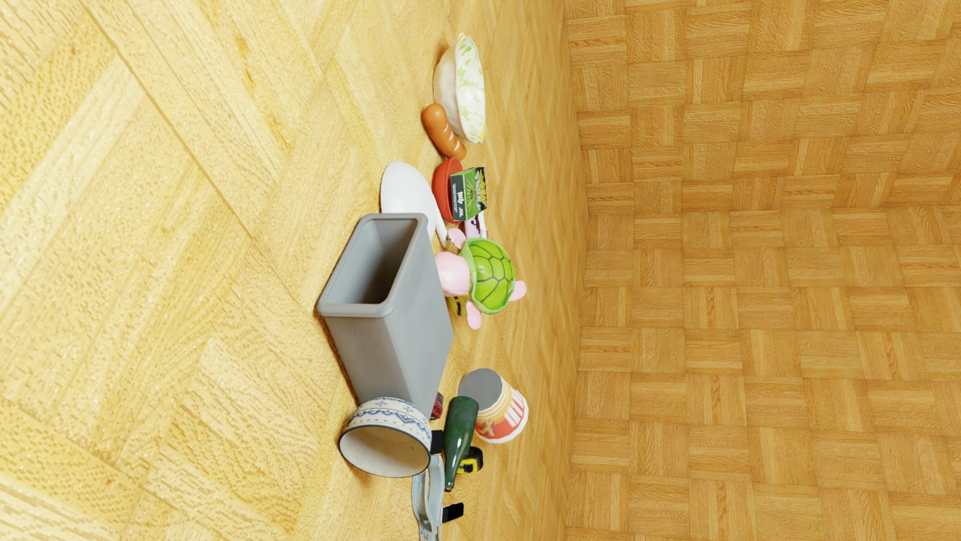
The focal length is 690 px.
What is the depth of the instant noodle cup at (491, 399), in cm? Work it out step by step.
Edge pixels: (477, 369), (512, 439)
Physical span ≈ 15.9 cm
Apparent span = √((512 - 477)² + (439 - 369)²) = 78 px
Depth = focal length × physical span / apparent span = 690 × 15.9 / 78 = 140.7 cm
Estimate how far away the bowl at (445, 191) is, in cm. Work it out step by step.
Edge pixels: (452, 157), (445, 221)
Physical span ≈ 11.7 cm
Apparent span = √((452 - 445)² + (221 - 157)²) = 64 px
Depth = focal length × physical span / apparent span = 690 × 11.7 / 64 = 126.1 cm
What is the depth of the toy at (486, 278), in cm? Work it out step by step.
Edge pixels: (449, 228), (504, 307)
Physical span ≈ 16.9 cm
Apparent span = √((504 - 449)² + (307 - 228)²) = 96 px
Depth = focal length × physical span / apparent span = 690 × 16.9 / 96 = 121.5 cm
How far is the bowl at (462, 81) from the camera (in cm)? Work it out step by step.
Edge pixels: (461, 33), (468, 141)
Physical span ≈ 19.7 cm
Apparent span = √((468 - 461)² + (141 - 33)²) = 108 px
Depth = focal length × physical span / apparent span = 690 × 19.7 / 108 = 125.9 cm
